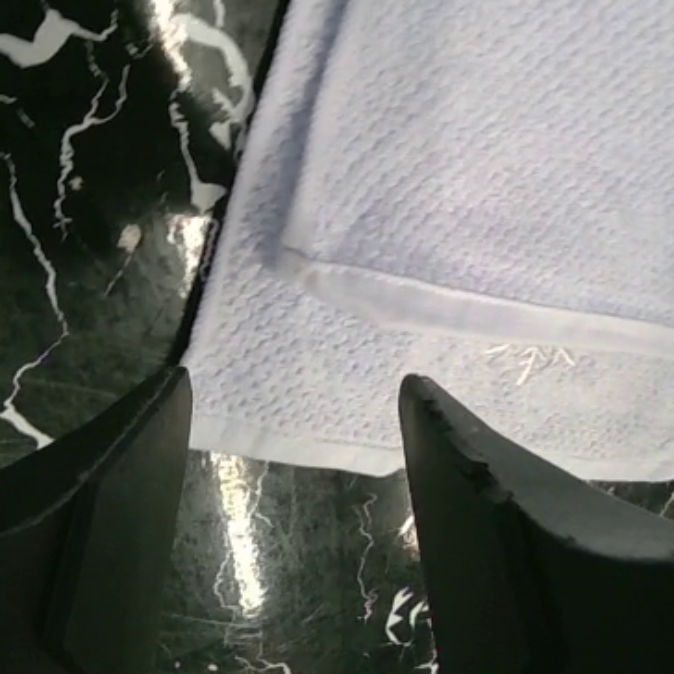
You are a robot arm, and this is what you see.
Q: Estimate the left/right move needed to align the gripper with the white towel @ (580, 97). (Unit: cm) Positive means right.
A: 7.5
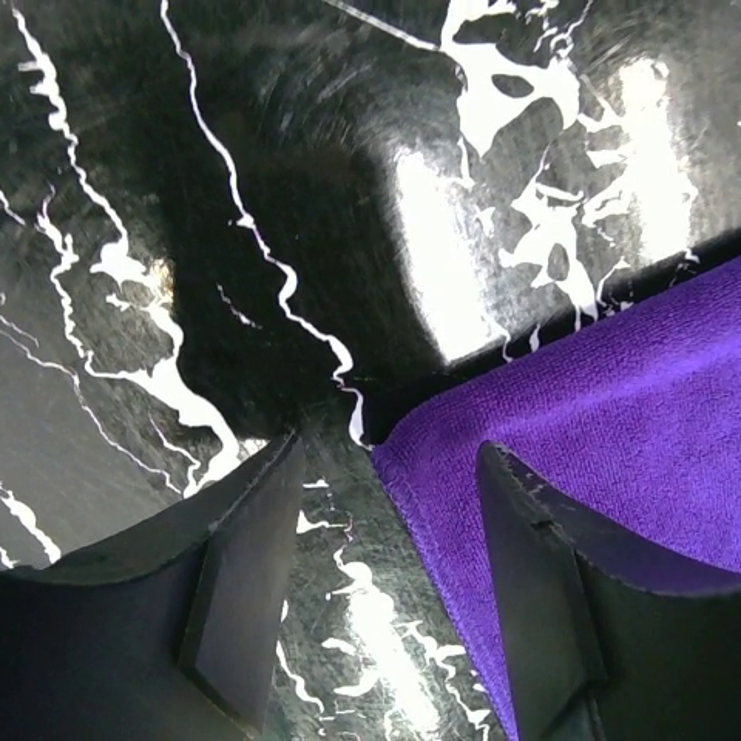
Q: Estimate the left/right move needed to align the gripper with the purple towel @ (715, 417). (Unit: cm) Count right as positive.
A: 9.0
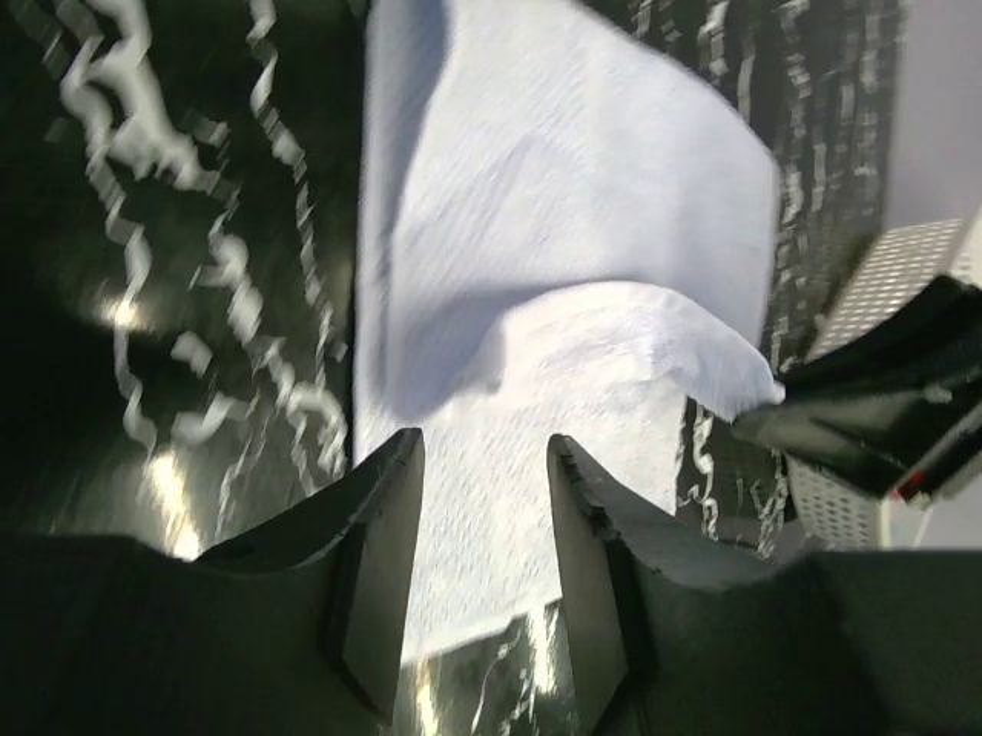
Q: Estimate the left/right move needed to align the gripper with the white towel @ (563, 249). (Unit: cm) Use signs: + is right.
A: 3.3
